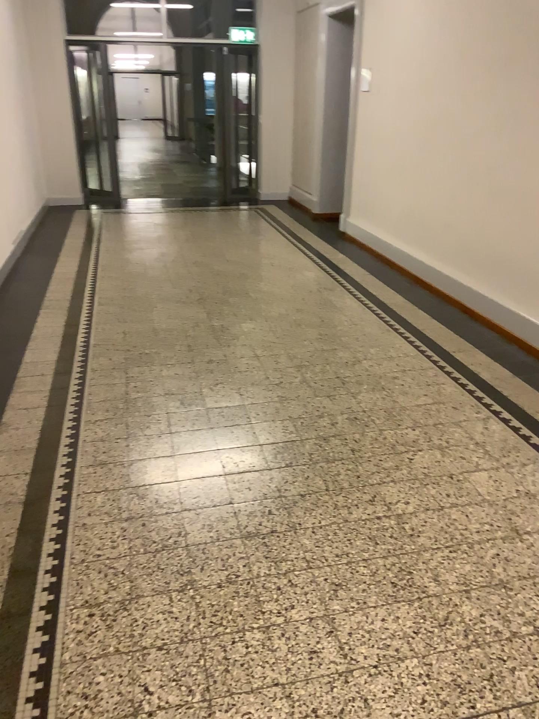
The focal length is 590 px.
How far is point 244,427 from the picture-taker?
2895 mm

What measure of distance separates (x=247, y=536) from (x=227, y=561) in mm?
145

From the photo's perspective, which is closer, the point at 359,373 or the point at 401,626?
the point at 401,626

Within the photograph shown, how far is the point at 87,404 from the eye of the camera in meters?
3.09

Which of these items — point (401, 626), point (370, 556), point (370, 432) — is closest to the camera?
point (401, 626)

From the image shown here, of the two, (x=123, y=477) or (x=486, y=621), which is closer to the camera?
(x=486, y=621)

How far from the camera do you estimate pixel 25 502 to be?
233 cm

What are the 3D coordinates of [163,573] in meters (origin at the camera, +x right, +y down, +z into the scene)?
(-0.36, 0.75, 2.00)

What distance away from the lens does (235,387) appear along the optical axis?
10.8 feet

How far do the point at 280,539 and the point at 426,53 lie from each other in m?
4.17

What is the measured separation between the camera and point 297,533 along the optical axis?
7.19 feet

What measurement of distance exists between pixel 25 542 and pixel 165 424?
0.93 meters

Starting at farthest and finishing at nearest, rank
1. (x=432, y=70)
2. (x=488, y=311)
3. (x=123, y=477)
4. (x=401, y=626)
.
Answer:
(x=432, y=70), (x=488, y=311), (x=123, y=477), (x=401, y=626)

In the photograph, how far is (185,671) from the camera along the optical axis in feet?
5.47

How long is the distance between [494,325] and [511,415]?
122 centimetres

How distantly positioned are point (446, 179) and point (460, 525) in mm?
3097

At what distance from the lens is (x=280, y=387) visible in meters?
3.29

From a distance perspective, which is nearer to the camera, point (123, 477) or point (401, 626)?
point (401, 626)

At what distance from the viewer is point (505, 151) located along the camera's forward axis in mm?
3844

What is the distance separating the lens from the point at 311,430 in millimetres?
2879

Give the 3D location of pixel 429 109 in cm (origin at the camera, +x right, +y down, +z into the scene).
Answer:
(128, -193, 473)

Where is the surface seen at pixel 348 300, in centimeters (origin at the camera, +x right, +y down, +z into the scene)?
(62, -40, 466)

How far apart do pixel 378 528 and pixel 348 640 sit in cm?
53
